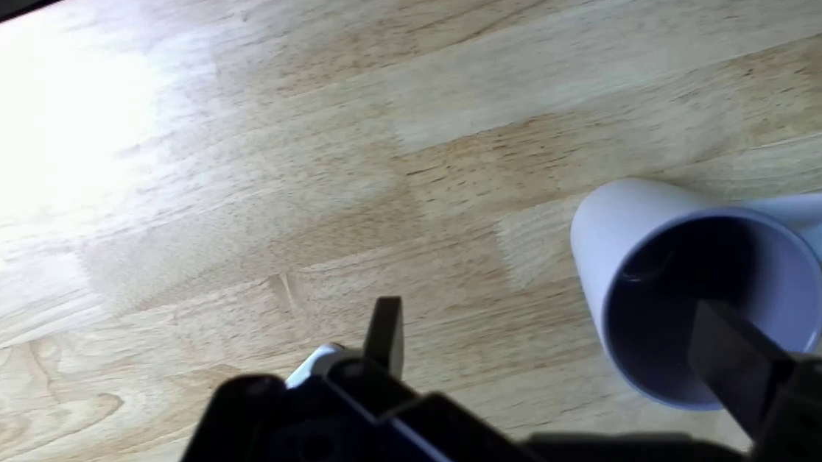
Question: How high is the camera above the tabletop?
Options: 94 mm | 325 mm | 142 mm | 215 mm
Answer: 325 mm

